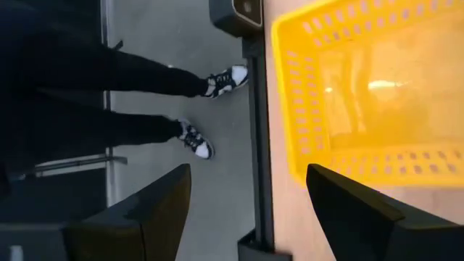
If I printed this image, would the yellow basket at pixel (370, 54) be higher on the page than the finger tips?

yes

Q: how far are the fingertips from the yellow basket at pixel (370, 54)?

approximately 13.9 cm

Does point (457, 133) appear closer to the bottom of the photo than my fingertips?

no

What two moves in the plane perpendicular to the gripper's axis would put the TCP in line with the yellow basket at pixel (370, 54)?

right: 9.4 cm and up: 5.0 cm

